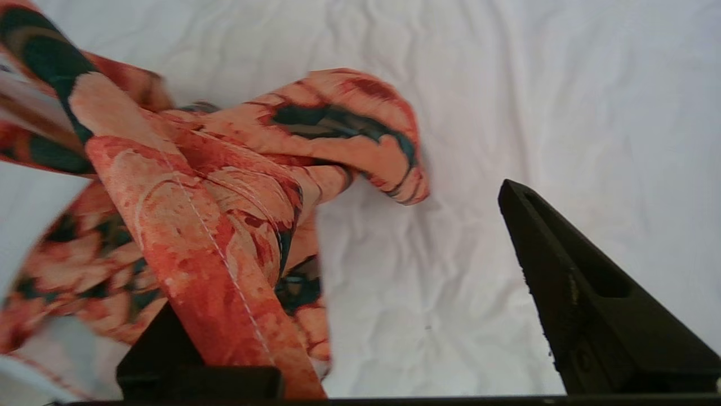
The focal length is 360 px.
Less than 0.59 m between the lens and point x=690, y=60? yes
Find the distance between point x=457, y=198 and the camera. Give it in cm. 42.5
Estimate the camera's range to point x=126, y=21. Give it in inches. 19.8
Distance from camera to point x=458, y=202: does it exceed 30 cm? yes
